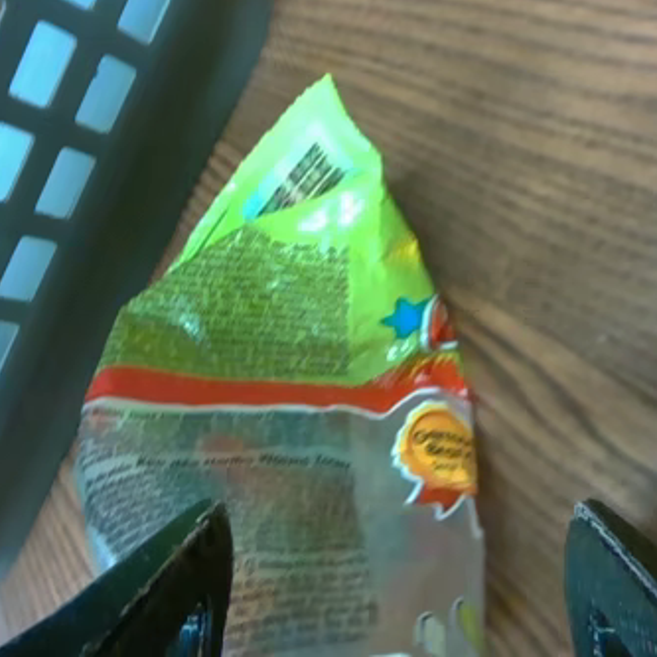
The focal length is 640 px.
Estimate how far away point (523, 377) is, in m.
0.154
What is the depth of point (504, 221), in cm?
16.9
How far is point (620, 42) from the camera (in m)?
0.158
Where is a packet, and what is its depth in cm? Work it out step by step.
Position in the image: (279, 399)
Opposite edges: (88, 392), (457, 360)
Size in the image = √((457 - 88)² + (392 - 360)²) = 370 px
True size ≈ 8.6 cm
Distance from the camera = focal length × true size / size in the image = 640 × 8.6 / 370 = 14.9 cm
